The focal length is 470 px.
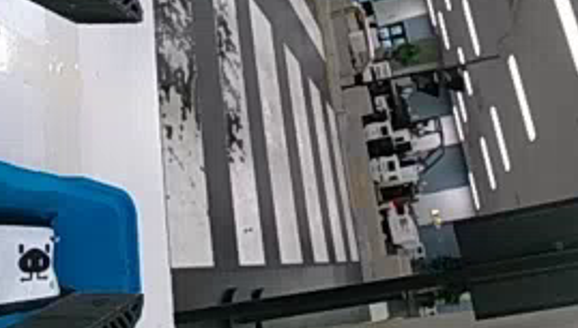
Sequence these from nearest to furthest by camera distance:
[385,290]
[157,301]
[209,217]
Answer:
[157,301], [385,290], [209,217]

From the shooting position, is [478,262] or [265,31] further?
[265,31]

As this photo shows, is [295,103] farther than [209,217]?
Yes

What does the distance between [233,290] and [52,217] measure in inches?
86.15

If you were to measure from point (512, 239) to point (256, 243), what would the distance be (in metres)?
1.734

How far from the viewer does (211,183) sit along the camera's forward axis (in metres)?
2.544

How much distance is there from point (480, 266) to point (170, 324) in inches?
48.46

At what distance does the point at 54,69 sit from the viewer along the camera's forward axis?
0.502 meters

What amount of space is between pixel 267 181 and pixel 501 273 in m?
2.116

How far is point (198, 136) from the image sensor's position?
2508mm

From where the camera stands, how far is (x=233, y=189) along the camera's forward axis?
2799 millimetres

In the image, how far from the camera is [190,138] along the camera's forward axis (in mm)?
2411

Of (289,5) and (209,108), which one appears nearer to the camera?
(209,108)

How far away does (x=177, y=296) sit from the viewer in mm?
2008

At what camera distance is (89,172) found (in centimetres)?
52.2

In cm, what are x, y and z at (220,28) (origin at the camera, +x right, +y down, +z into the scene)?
(-45.6, -90.7, 312.8)

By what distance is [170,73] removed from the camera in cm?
234.8

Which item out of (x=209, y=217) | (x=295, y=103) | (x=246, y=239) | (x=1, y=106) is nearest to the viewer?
(x=1, y=106)

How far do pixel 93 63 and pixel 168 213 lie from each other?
1.578 meters

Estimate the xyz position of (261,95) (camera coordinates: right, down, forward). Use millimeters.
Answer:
(-216, -544, 3693)

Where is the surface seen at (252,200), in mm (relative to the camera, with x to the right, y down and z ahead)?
(-234, 237, 3074)

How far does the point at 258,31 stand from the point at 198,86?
1.532 meters

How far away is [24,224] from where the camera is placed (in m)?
0.390
